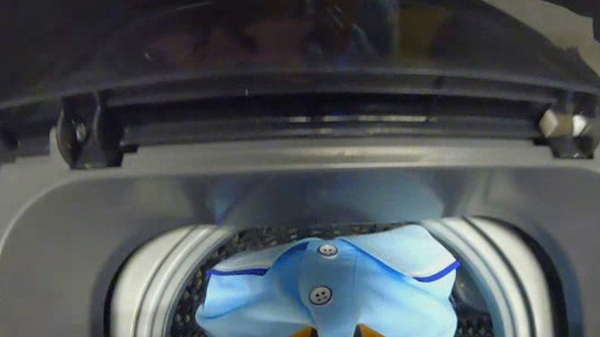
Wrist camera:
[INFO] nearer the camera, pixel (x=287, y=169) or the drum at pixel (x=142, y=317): pixel (x=287, y=169)
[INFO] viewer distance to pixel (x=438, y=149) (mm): 134
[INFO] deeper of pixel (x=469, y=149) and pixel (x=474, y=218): pixel (x=474, y=218)
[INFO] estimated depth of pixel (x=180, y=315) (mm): 184
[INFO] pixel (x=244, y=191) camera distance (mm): 146
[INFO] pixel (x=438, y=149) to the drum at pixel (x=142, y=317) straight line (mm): 186
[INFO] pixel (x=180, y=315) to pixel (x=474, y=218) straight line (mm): 186
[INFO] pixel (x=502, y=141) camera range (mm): 138
